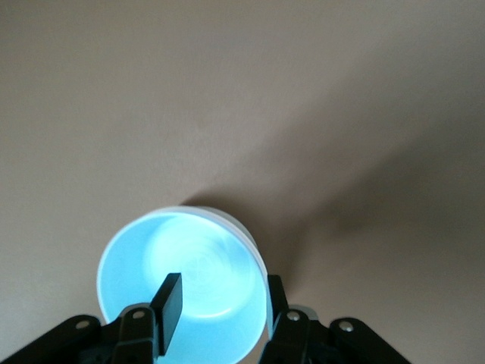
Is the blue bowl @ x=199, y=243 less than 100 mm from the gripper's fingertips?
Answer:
Yes.
